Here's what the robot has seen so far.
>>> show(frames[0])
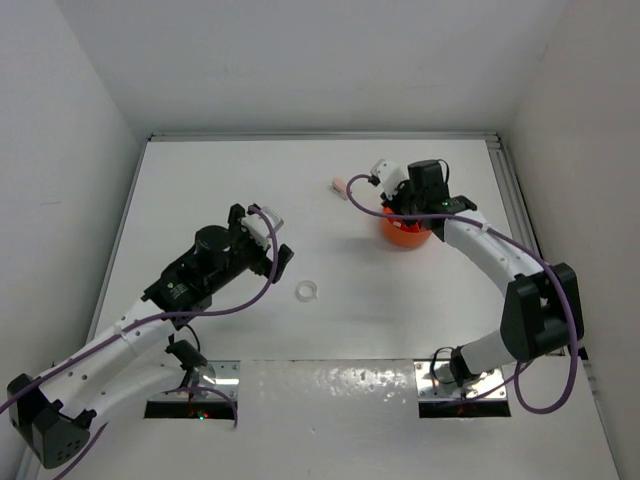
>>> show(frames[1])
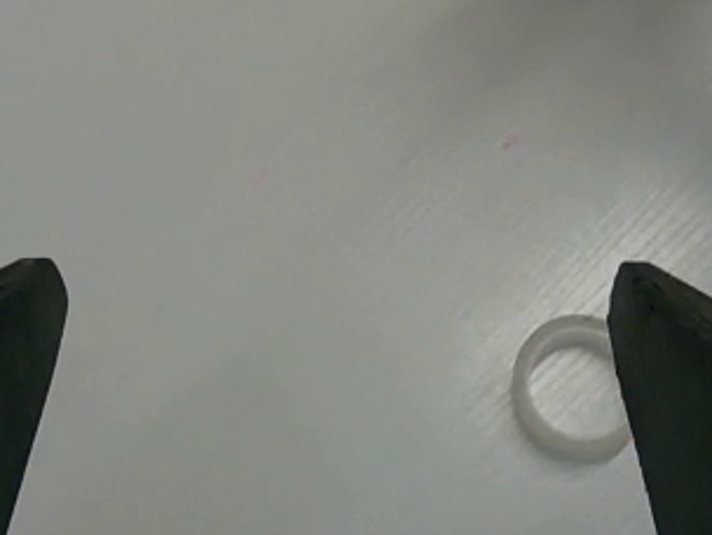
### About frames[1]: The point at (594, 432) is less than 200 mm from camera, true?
no

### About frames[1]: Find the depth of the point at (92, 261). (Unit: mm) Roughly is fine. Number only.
402

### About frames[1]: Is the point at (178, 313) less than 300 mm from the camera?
no

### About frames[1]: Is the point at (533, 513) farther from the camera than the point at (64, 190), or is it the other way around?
point at (64, 190)

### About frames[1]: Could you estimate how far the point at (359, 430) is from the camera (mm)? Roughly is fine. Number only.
365

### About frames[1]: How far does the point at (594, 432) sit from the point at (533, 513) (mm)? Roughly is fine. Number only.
37

